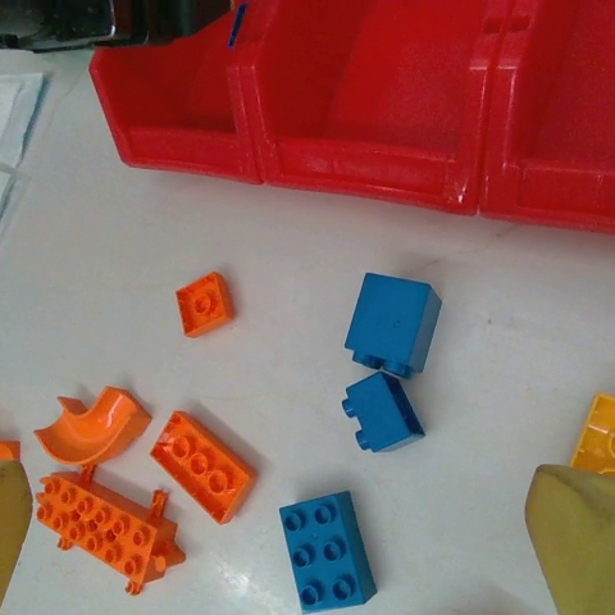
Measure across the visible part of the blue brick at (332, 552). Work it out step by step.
True size ≈ 3.5 cm
Edge pixels: (291, 563), (362, 545)
Size in pixels = √((362 − 291)² + (563 − 545)²) = 73 px
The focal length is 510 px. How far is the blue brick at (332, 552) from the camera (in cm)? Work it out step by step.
Distance from the camera = focal length × true size / size in pixels = 510 × 3.5 / 73 = 24.5 cm
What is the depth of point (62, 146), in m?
0.439
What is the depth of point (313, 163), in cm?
26.5
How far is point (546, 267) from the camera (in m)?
0.236
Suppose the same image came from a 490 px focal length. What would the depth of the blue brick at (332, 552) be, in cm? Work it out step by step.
Distance from the camera = focal length × true size / size in pixels = 490 × 3.5 / 73 = 23.5 cm
